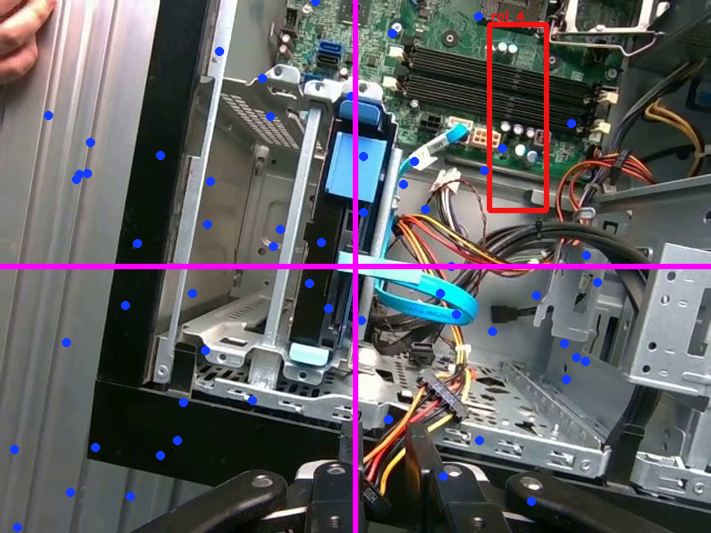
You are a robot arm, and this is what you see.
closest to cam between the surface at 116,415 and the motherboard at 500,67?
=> The surface at 116,415.
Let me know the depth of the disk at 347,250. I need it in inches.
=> 7.5 inches.
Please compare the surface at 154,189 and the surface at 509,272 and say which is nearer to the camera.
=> The surface at 154,189.
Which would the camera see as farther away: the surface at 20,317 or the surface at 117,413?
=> The surface at 20,317.
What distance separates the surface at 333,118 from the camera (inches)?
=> 7.4 inches.
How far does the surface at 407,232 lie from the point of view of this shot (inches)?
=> 11.2 inches.
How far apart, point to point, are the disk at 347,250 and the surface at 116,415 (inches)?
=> 4.6 inches.
